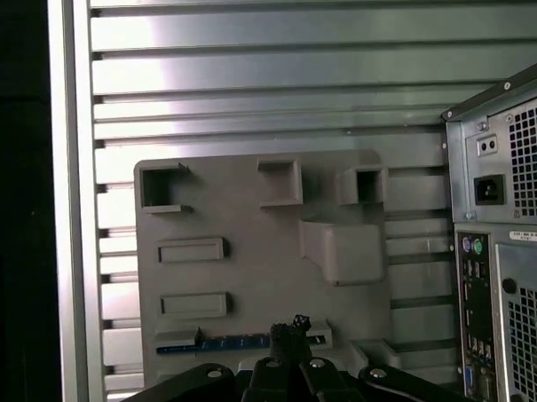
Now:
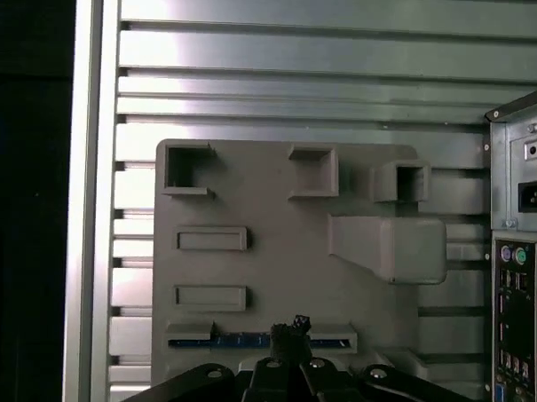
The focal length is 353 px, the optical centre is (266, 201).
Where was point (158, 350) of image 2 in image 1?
[148, 357]
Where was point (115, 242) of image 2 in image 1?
[102, 260]
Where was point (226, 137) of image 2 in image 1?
[199, 154]
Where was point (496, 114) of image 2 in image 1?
[450, 114]
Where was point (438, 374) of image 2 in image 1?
[413, 361]
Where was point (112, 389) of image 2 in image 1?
[109, 397]
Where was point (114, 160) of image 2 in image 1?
[96, 183]
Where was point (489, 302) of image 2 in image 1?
[456, 290]
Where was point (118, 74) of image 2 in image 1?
[93, 103]
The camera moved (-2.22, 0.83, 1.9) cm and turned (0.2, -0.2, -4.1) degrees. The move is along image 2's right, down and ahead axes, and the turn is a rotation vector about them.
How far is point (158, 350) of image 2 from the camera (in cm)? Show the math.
Match in image 1: (148, 357)
Lens distortion: small
Corrected for the turn = (148, 357) rotated by (-0.2, 0.2, 4.1) degrees = (138, 349)
Parallax in x = 138 - 158 = -20 px
Pixels from centre = 138 - 266 = -128 px
Depth = (focal length · move right - pixels from centre · move ahead) / parallax = (353 · (-2.22) - (-128) · 1.9) / (-20) = (-783.66 - (-243.2)) / (-20) = -540.46 / (-20) = 27.0 cm
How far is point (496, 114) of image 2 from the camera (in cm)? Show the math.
Match in image 1: (450, 114)
Lens distortion: small
Corrected for the turn = (450, 114) rotated by (-0.2, 0.2, 4.1) degrees = (457, 129)
Parallax in x = 457 - 496 = -39 px
Pixels from centre = 457 - 266 = 191 px
Depth = (focal length · move right - pixels from centre · move ahead) / parallax = (353 · (-2.22) - 191 · 1.9) / (-39) = (-783.66 - 362.9) / (-39) = -1146.56 / (-39) = 29.4 cm
